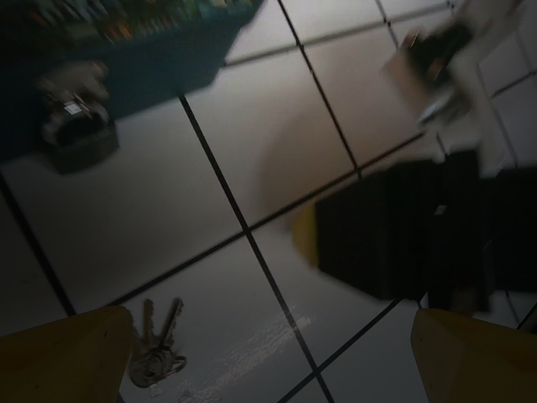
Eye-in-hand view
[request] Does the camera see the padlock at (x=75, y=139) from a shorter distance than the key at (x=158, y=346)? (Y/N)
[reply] Y
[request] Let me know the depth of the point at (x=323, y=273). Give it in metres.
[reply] 0.160
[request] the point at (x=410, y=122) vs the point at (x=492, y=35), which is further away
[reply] point at (x=410, y=122)
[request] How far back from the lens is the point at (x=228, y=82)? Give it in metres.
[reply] 0.211
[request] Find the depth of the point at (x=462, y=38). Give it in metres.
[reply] 0.139
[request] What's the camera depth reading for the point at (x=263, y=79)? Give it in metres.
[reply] 0.222
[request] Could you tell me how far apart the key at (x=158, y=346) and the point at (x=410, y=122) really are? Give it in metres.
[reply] 0.251
